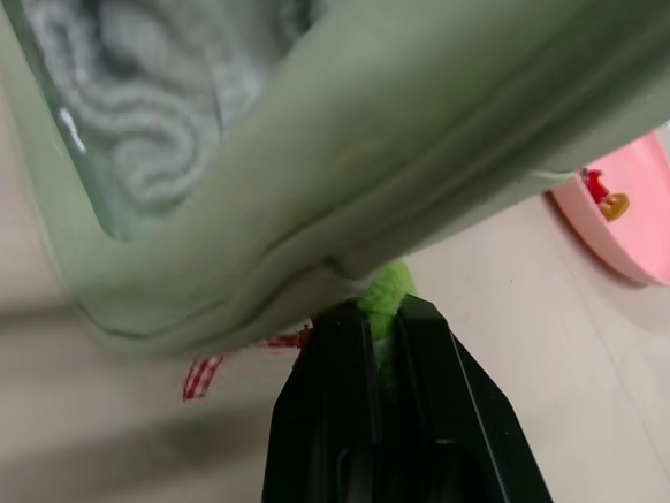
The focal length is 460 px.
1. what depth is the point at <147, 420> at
11.3 cm
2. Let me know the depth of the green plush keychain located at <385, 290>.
7.9 cm
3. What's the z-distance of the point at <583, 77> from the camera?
7.5 cm
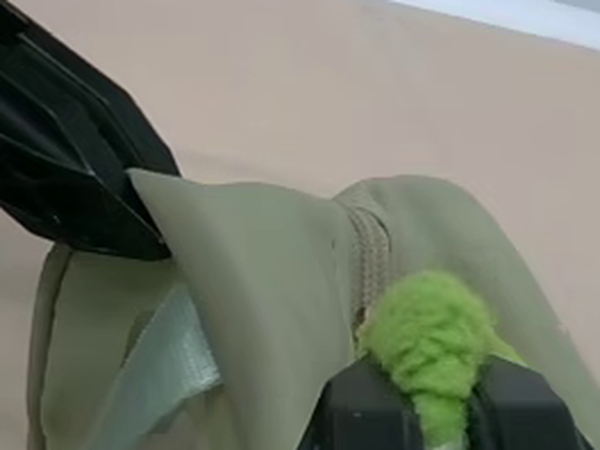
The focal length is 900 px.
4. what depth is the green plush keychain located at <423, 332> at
8.5 cm
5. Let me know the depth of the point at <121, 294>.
17.4 cm
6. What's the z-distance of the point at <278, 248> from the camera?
12.6 cm
